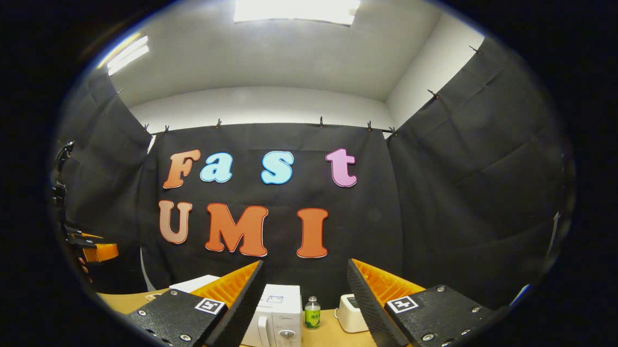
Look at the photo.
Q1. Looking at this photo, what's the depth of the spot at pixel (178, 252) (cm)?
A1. about 69 centimetres

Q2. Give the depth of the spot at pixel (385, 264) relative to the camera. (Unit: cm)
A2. about 78 centimetres

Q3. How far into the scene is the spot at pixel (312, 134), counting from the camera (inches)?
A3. about 45 inches

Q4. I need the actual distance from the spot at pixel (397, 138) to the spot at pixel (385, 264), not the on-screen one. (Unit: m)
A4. about 1.01 metres

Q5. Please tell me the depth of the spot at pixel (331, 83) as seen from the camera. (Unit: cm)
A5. about 210 centimetres

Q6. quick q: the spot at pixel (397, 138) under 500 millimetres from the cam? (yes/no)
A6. no

